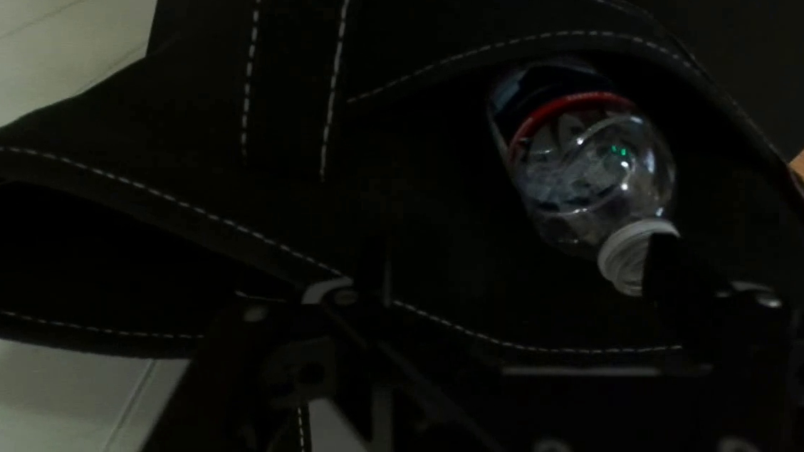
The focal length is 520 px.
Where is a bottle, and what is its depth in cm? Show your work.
Location: (583, 146)
Edges: (525, 206), (664, 141)
Size in the image = √((664 - 525)² + (206 - 141)²) = 153 px
Physical size ≈ 5.5 cm
Depth = focal length × physical size / size in the image = 520 × 5.5 / 153 = 18.7 cm
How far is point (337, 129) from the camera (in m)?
0.166
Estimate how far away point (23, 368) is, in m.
0.284
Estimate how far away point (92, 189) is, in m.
0.147
